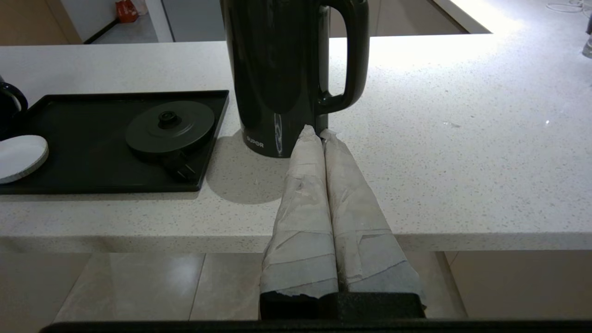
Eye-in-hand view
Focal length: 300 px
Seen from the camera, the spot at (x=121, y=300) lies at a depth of 116 cm.
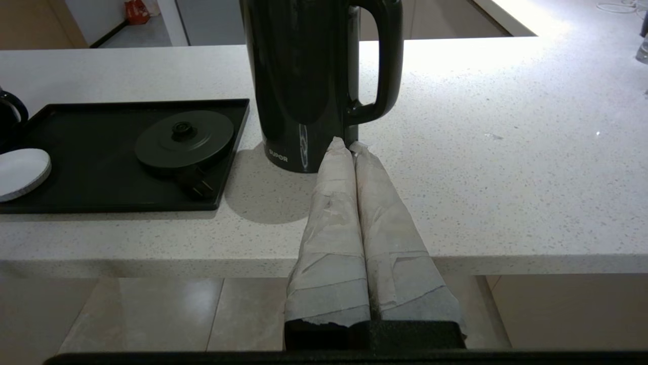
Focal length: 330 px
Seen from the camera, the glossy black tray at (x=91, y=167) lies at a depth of 45 cm.
